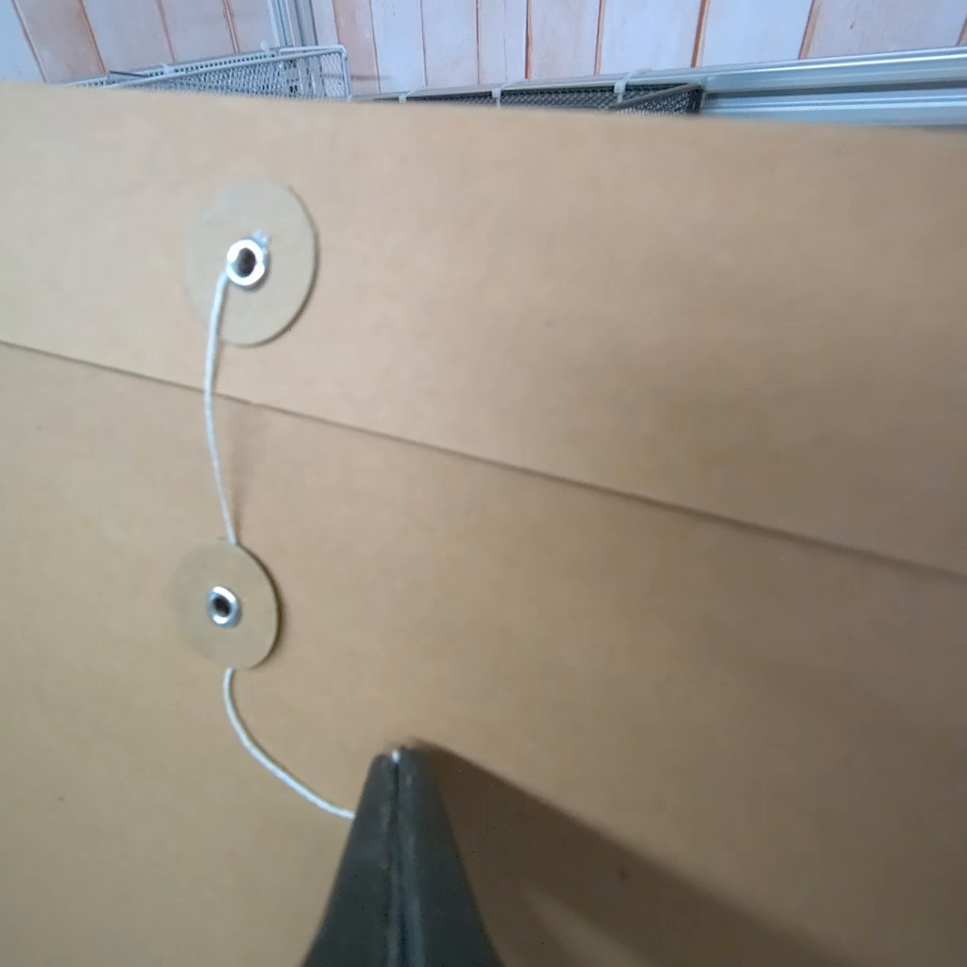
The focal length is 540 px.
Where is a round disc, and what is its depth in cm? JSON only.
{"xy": [233, 632], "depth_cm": 10.2}
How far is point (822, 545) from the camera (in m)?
0.063
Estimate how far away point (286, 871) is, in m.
0.110
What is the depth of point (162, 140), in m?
0.086
